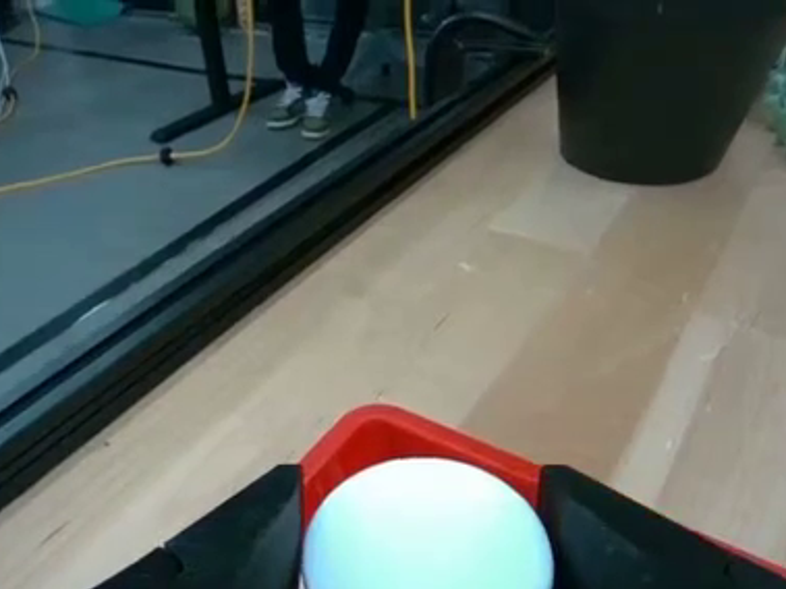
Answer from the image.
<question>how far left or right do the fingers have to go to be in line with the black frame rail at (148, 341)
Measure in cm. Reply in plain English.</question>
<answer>Lining my fingers up with the black frame rail at (148, 341) takes a sideways move of 7.5cm to the left.</answer>
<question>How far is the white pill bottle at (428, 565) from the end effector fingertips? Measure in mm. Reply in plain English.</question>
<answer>The gap from the gripper tips to the white pill bottle at (428, 565) is around 23mm.</answer>
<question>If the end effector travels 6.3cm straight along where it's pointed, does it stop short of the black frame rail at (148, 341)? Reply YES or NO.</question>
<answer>YES.</answer>
